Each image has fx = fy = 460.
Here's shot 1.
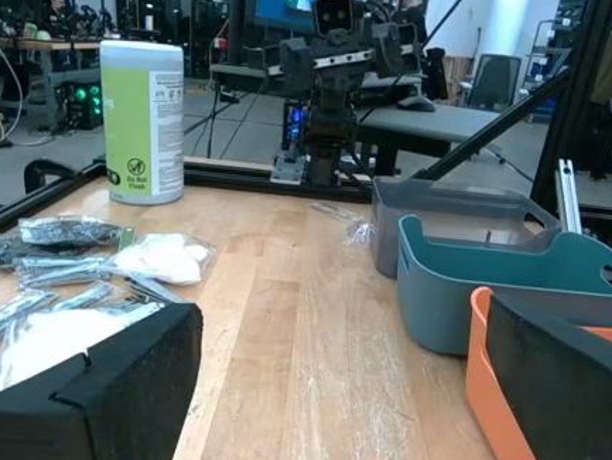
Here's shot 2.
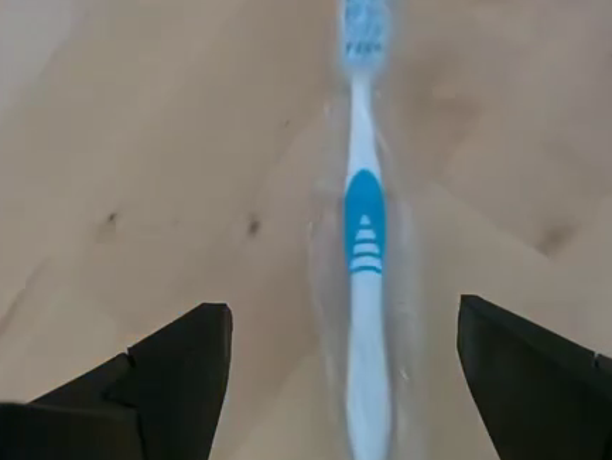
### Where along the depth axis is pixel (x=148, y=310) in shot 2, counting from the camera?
5.7in

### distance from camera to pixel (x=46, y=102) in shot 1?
168.6in

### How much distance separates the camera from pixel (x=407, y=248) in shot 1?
15.6in

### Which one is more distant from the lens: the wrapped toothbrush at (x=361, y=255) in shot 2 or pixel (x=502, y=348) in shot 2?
the wrapped toothbrush at (x=361, y=255) in shot 2

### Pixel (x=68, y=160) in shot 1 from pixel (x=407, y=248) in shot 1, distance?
148.2in

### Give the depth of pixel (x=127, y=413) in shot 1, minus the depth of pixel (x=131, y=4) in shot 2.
-3.6in

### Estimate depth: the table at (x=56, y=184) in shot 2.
6.0in

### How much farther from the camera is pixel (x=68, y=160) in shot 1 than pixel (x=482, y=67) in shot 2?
134.2in

